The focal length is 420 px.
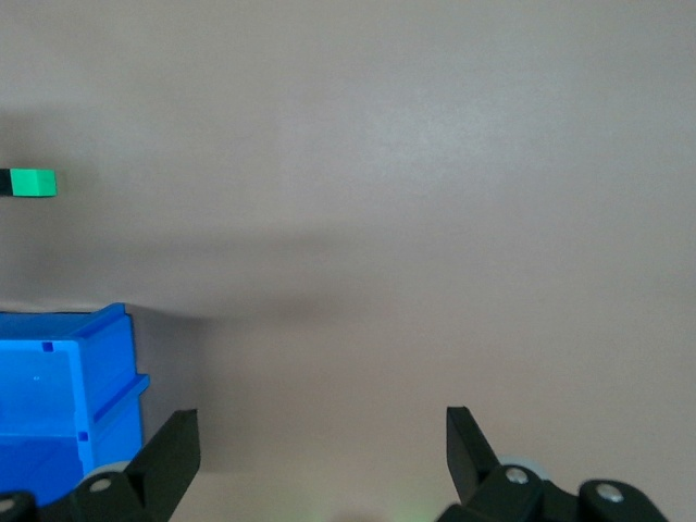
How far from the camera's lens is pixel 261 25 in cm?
54.2

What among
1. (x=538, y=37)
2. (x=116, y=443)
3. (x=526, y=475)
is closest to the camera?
(x=526, y=475)

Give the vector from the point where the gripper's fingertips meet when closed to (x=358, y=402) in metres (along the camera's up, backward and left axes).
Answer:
(-0.157, -0.486, -0.023)

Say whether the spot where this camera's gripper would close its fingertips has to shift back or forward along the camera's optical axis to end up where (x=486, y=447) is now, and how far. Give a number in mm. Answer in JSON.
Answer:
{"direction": "back", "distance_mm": 44}

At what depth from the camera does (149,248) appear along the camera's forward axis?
61.1 cm

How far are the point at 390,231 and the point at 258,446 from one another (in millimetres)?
405

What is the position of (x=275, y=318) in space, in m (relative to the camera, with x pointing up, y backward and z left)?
(-0.082, -0.626, 0.111)

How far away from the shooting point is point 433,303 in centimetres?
61.2

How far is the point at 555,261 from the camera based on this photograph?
593 mm

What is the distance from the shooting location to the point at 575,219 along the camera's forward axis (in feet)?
1.900

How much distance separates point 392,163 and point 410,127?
0.053 metres

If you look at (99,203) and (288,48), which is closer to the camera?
(288,48)

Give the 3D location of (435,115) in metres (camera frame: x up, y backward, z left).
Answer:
(0.195, -0.557, -0.113)

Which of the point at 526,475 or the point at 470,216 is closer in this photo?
the point at 526,475

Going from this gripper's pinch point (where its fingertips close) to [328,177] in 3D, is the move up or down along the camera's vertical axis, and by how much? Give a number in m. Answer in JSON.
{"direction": "up", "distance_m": 0.177}

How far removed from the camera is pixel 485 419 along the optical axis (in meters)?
0.648

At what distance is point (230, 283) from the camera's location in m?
0.617

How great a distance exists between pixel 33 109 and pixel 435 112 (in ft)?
1.809

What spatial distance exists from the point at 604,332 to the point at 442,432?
284 millimetres

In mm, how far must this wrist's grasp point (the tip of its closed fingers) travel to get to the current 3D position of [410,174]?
459

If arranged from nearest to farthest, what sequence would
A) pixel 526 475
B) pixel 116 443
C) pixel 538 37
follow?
pixel 526 475
pixel 538 37
pixel 116 443

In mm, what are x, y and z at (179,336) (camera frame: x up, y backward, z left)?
(-112, -638, 260)

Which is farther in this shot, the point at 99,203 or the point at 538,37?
the point at 99,203

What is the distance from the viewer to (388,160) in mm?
572

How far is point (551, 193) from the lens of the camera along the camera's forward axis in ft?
1.879

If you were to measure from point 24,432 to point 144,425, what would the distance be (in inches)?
7.63

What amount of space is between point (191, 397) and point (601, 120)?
0.714 m
